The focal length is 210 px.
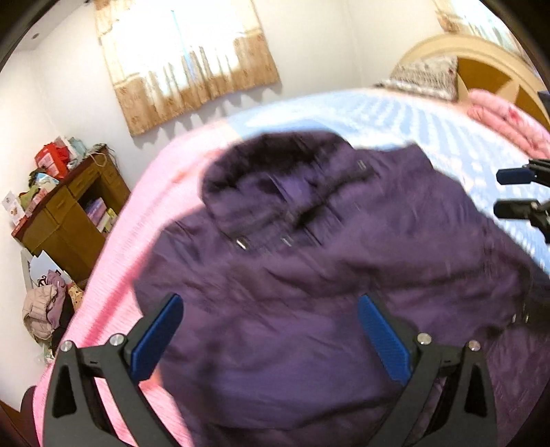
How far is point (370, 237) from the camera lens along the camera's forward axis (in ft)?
0.669

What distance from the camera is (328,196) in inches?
11.03

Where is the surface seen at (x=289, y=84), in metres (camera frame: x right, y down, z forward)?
(0.213, -1.468, 1.698)

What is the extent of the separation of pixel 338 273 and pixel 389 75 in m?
2.182

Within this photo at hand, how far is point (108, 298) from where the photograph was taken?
0.807 feet

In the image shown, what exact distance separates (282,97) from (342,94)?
1001 millimetres

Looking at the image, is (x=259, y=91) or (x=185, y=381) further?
(x=259, y=91)

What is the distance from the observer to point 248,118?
0.911 meters

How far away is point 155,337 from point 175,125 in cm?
211.9

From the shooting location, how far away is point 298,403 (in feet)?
0.398

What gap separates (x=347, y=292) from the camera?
178 millimetres

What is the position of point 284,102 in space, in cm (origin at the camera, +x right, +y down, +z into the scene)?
(9.5, -75.5, 105.4)

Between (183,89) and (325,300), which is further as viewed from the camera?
(183,89)

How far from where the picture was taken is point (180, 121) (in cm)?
168.6

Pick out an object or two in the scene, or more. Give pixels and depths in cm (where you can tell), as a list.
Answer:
- large dark purple padded jacket (309, 275): 18.2 cm
- cluttered wooden desk (69, 213)
- pink blanket (508, 120)
- pink cover (131, 247): 33.1 cm

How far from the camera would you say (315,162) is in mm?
335

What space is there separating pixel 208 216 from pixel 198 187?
18.1 cm

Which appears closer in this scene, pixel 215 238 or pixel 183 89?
pixel 215 238
